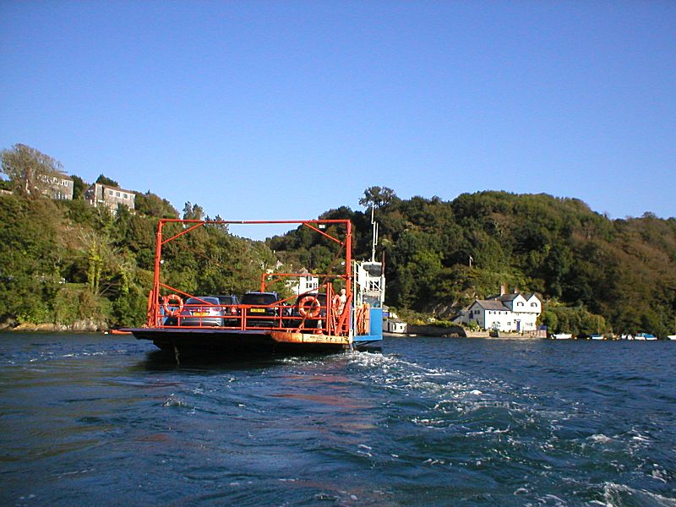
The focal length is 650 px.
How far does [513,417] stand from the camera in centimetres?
1016

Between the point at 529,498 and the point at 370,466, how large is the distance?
164cm

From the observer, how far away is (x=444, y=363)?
2384 centimetres

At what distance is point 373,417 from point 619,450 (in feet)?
11.2

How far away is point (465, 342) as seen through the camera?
62812 mm

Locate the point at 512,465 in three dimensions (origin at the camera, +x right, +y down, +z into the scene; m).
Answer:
(1.92, 2.33, 7.14)

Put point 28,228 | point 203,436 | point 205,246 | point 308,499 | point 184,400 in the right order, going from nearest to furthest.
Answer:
point 308,499 → point 203,436 → point 184,400 → point 28,228 → point 205,246

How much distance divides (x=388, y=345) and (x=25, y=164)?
4664 centimetres

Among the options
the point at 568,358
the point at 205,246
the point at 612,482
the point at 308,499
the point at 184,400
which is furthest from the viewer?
the point at 205,246

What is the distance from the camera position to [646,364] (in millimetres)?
28391

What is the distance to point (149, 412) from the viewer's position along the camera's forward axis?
9469mm

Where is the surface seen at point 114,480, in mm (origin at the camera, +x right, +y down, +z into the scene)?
(-2070, 2101, 6004)

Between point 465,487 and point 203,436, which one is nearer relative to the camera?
point 465,487

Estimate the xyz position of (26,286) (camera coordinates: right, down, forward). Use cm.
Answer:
(-2424, 260, 5047)

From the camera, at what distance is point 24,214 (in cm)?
5528

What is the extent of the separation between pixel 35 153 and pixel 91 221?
32.2ft

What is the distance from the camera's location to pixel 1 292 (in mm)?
49438

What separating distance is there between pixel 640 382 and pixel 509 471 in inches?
539

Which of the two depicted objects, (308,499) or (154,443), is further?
(154,443)

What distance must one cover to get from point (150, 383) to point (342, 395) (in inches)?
161

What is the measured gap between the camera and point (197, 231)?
69.2m

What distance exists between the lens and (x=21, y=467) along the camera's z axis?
6.32 m

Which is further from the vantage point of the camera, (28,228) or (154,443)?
(28,228)
